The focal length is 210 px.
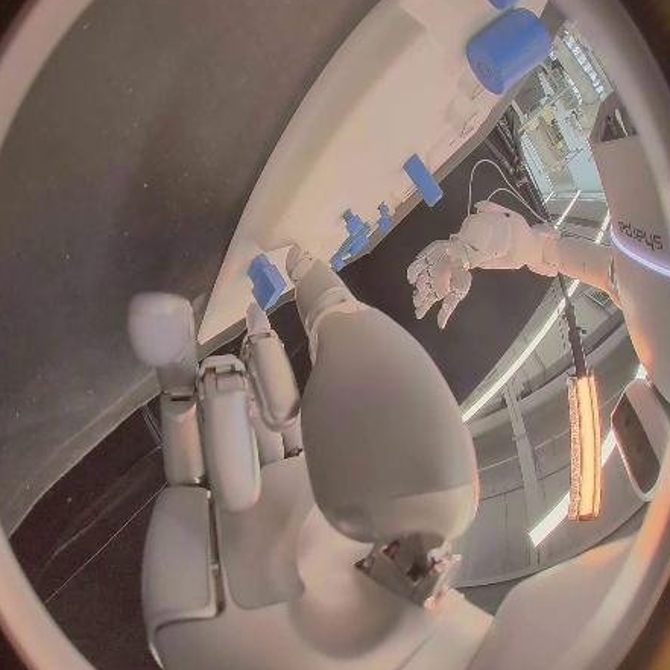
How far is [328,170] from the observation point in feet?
0.265

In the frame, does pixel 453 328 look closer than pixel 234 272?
No

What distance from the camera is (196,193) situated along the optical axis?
57 millimetres

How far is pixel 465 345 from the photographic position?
4.041ft

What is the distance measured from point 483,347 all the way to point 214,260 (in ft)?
5.137

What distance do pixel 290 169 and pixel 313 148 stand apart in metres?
0.012

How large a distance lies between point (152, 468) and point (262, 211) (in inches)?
29.14

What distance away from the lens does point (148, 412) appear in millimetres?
449

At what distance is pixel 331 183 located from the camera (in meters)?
0.094

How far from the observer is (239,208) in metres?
0.083

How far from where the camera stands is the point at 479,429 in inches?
103.51

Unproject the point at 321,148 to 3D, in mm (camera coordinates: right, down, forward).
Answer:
(-4, -57, 66)

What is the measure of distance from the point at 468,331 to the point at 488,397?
4.849 feet

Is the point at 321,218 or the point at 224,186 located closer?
the point at 224,186

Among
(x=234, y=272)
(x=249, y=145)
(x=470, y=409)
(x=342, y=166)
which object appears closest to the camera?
(x=249, y=145)

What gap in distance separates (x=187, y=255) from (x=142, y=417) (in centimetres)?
68.2

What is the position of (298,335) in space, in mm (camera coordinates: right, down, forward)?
(-168, 0, 942)

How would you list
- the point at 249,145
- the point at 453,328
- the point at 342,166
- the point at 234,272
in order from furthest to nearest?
the point at 453,328
the point at 234,272
the point at 342,166
the point at 249,145

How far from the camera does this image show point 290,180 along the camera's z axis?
75mm

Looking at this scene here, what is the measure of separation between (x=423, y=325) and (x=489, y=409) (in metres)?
2.504

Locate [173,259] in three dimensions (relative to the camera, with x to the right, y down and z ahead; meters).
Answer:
(-0.071, -0.027, 0.072)

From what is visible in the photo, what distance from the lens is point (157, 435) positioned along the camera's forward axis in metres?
0.453

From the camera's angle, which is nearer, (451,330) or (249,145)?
(249,145)
